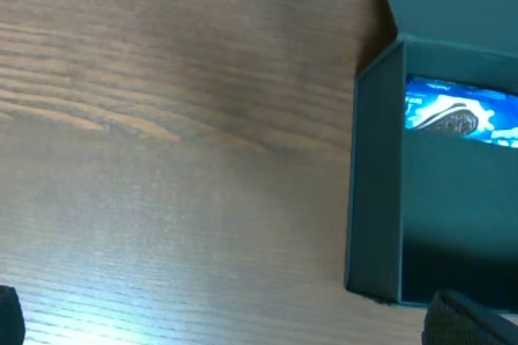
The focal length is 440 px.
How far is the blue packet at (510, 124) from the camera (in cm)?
34.3
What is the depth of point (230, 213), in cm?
35.4
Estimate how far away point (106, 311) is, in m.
0.333
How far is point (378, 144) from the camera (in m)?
0.324
